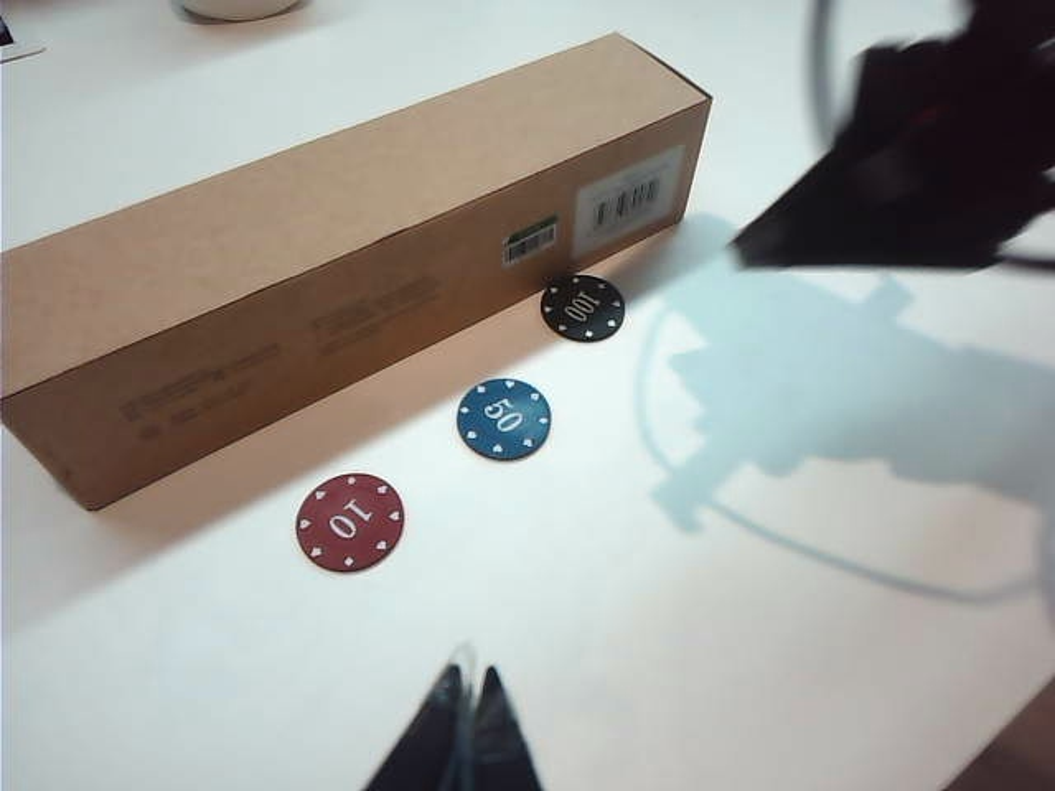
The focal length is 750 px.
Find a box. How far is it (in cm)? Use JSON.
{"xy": [188, 317], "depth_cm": 24.1}
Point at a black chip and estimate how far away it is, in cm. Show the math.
Location: (584, 308)
Edge pixels: (541, 308), (623, 308)
Apparent size = 623 − 541 = 82 px
Actual size ≈ 3.8 cm
Depth = focal length × actual size / apparent size = 750 × 3.8 / 82 = 34.8 cm
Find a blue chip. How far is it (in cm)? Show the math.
Location: (503, 416)
Edge pixels: (459, 419), (549, 419)
Apparent size = 549 − 459 = 90 px
Actual size ≈ 3.7 cm
Depth = focal length × actual size / apparent size = 750 × 3.7 / 90 = 30.8 cm
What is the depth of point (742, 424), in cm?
30.9
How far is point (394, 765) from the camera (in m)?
0.079
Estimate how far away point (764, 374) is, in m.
0.324
